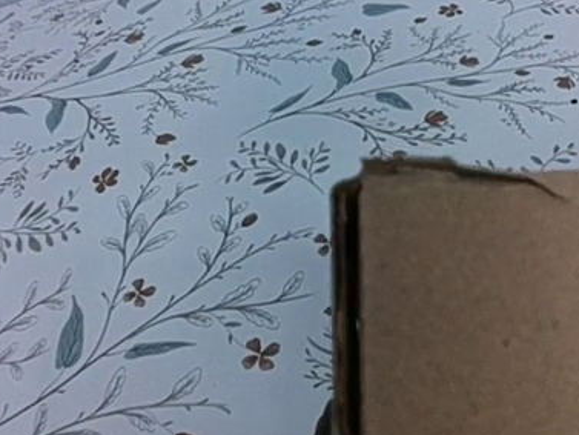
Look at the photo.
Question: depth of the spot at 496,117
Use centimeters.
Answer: 23.9 centimeters

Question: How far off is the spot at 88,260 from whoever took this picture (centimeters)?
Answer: 23.4 centimeters

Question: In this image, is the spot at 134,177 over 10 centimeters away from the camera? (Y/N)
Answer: Y

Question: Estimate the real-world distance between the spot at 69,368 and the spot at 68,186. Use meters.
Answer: 0.109 meters

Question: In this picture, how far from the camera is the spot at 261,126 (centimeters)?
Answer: 26.9 centimeters

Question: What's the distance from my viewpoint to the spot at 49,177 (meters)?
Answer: 0.280 meters

